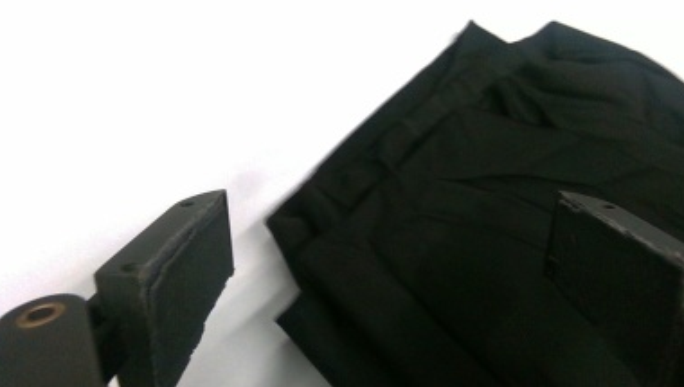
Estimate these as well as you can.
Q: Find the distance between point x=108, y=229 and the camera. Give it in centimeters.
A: Roughly 13.3 cm.
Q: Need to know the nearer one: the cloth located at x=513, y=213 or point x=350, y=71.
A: The cloth located at x=513, y=213 is closer.
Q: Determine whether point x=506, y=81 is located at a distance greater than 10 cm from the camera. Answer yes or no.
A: yes
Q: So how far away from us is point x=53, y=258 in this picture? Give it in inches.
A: Roughly 5.0 in.
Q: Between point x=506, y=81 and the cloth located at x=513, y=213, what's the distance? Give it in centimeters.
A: I'd say 6.2 cm.
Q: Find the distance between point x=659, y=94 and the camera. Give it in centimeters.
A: About 16.0 cm.
